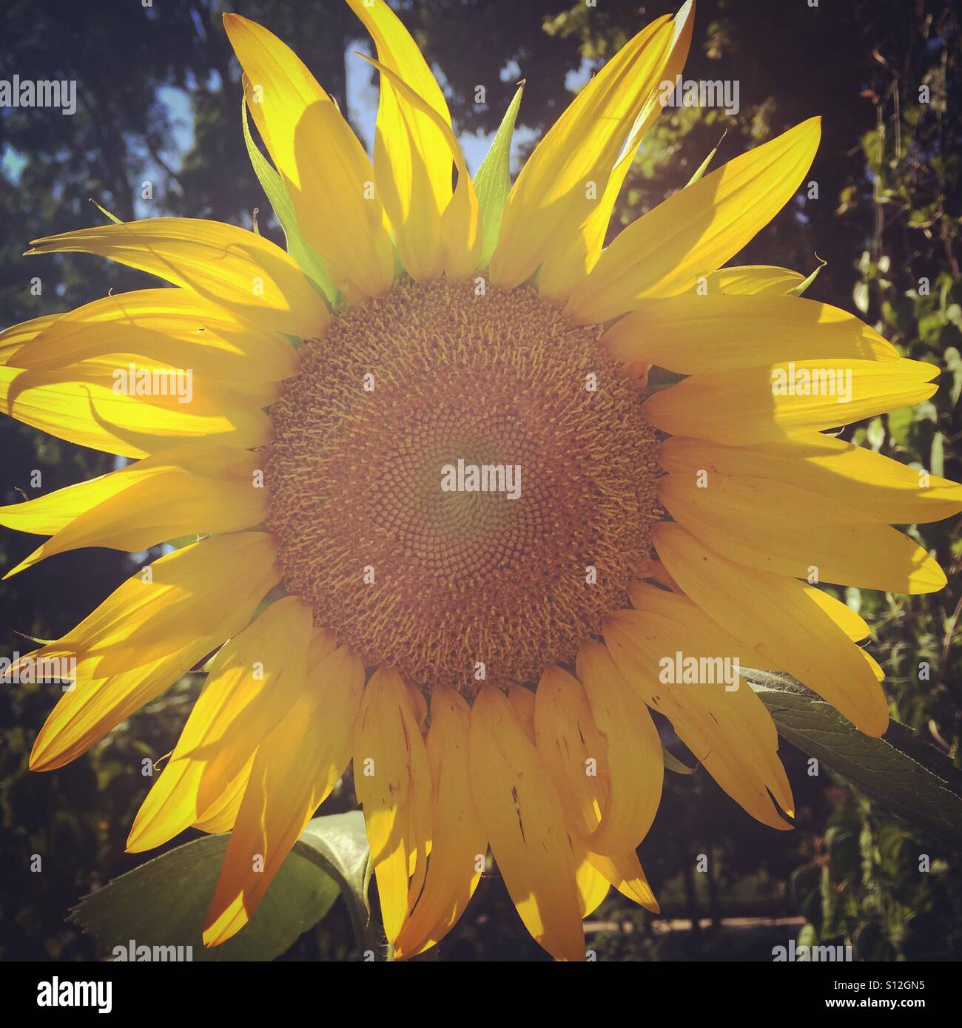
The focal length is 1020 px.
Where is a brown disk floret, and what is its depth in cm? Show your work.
Location: (435, 535)
Opposite edges: (405, 282), (513, 680)
Span in pixels = √((513 - 405)² + (680 - 282)²) = 412 px
Real span ≈ 11.4 cm
Depth = focal length · real span / span in pixels = 1020 · 11.4 / 412 = 28.2 cm
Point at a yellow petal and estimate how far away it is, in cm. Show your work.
Location: (286, 787)
Opposite edges: (212, 945), (350, 653)
Span in pixels = √((350 - 212)² + (945 - 653)²) = 323 px
Real span ≈ 8.9 cm
Depth = focal length · real span / span in pixels = 1020 · 8.9 / 323 = 28.1 cm
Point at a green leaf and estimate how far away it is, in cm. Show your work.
Location: (194, 882)
Opposite edges: (70, 919), (366, 870)
Span in pixels = √((366 - 70)² + (919 - 870)²) = 300 px
Real span ≈ 9.1 cm
Depth = focal length · real span / span in pixels = 1020 · 9.1 / 300 = 30.9 cm
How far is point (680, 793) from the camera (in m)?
0.462
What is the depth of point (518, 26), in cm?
44.5
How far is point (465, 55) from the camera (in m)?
0.457
